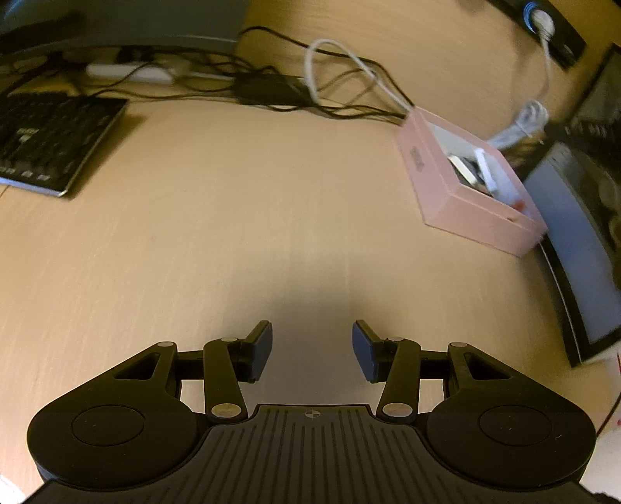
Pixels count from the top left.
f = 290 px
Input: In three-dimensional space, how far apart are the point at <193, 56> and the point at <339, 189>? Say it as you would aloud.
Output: Three hundred thirty-four millimetres.
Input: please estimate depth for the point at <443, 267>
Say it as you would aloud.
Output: Two hundred eighty-seven millimetres.
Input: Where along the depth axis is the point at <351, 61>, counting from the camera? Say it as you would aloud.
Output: Three hundred seventy-eight millimetres.
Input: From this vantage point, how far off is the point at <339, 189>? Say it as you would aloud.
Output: Three hundred three millimetres.
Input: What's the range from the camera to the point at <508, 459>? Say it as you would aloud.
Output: Thirty-seven millimetres.
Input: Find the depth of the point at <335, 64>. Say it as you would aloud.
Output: Three hundred eighty-five millimetres.
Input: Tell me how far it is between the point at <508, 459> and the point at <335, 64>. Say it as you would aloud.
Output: Four hundred eighty-seven millimetres.
